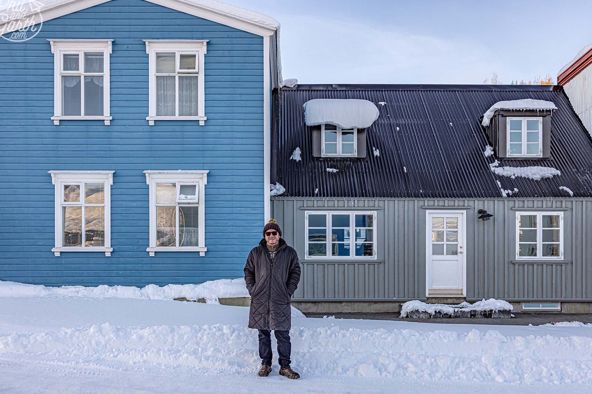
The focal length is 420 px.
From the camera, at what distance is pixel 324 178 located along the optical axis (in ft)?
35.4

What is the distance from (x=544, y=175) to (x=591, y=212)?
137cm

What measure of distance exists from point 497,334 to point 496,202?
520cm

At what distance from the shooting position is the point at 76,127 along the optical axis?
9.39 m

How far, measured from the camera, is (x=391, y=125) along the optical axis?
1238 cm

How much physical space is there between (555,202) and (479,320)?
358 cm

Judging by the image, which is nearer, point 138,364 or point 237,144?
point 138,364

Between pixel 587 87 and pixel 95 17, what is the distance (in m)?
12.9

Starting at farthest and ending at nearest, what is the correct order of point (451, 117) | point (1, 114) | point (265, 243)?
1. point (451, 117)
2. point (1, 114)
3. point (265, 243)

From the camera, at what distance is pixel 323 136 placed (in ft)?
37.1

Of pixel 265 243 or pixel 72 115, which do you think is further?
pixel 72 115

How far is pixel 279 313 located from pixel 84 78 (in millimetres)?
7494

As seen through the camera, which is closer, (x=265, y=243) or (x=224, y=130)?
(x=265, y=243)

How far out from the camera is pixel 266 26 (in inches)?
364

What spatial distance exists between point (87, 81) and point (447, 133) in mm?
9372

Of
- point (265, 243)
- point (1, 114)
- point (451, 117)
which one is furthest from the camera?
point (451, 117)

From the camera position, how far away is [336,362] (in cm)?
533

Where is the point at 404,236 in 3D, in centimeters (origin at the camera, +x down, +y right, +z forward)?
(98, 266, 1035)

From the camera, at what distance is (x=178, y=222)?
9435 mm

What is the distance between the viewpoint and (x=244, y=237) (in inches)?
368

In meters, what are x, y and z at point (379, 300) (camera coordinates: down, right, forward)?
(2.53, 2.03, 10.30)

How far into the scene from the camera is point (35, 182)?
9340 millimetres

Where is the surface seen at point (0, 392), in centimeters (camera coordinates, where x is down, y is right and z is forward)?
(202, -306, 443)
